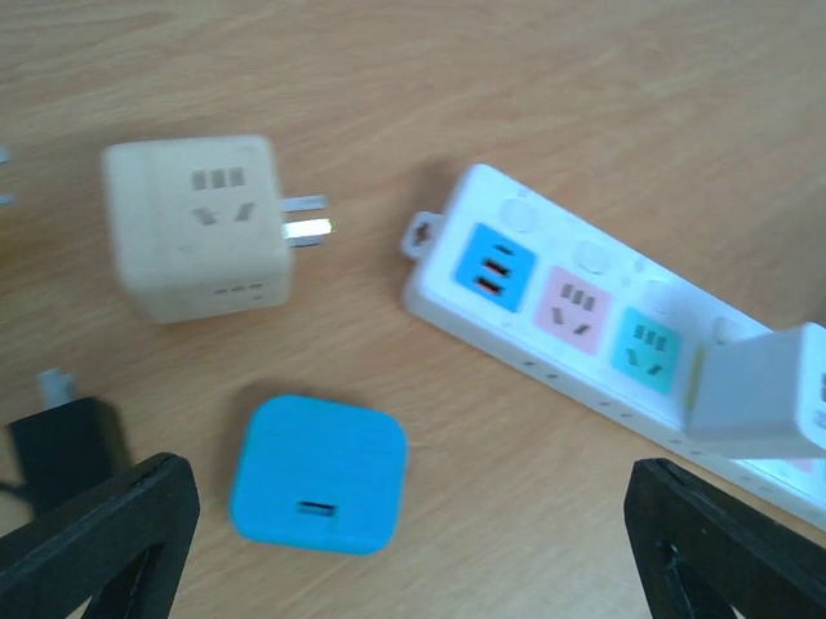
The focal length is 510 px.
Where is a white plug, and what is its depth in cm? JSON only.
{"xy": [762, 390], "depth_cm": 20.5}
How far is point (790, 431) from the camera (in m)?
0.188
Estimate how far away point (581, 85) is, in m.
0.320
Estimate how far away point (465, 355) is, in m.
0.247
